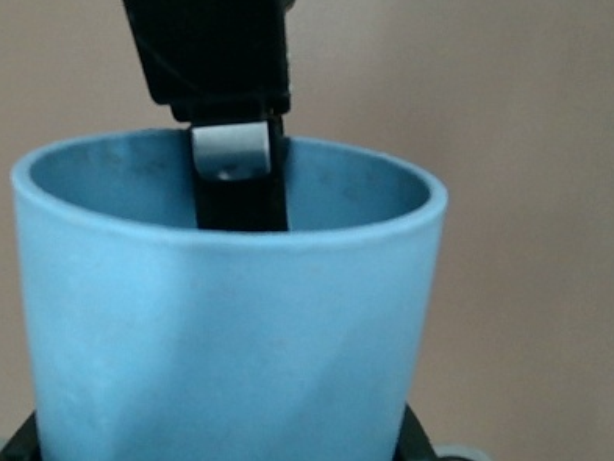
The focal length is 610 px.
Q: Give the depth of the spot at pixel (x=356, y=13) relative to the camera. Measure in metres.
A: Around 0.566 m.
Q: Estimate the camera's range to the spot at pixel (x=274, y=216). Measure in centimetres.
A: About 14.0 cm from the camera.
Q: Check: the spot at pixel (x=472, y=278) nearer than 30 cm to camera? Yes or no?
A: no
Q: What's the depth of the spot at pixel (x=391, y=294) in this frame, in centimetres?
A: 9.3 cm or so.
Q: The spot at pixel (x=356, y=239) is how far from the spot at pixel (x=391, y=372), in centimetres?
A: 3.0 cm or so.
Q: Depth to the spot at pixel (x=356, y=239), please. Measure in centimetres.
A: Roughly 8.4 cm.
